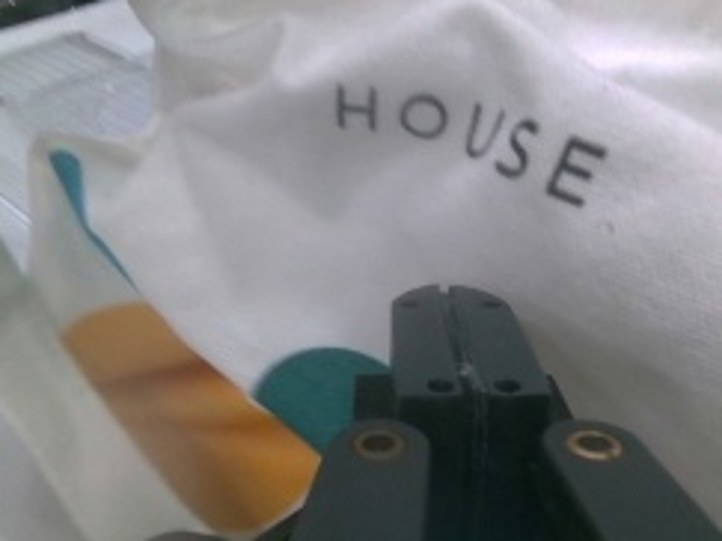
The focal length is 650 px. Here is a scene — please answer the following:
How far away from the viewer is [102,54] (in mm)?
500

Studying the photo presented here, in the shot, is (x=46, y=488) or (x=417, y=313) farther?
(x=46, y=488)

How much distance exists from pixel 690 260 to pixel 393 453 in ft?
0.152

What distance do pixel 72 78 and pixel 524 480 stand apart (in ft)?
1.583

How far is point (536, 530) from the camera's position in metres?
0.075

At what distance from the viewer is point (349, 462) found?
65 mm

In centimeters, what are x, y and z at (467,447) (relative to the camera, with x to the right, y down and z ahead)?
(1.3, 2.2, 7.8)

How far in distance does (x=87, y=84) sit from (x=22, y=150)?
8.9 cm

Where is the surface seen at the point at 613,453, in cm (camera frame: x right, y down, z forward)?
(2.7, 1.9, 6.6)

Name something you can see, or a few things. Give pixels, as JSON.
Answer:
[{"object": "lettering", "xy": [566, 170]}]

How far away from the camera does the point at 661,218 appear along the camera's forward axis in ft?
0.274

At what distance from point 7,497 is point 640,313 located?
0.715 ft

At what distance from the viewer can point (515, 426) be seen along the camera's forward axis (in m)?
0.075

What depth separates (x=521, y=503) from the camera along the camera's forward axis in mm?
76

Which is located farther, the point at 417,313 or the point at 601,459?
the point at 417,313

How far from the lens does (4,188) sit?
365 millimetres

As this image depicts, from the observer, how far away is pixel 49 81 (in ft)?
1.535
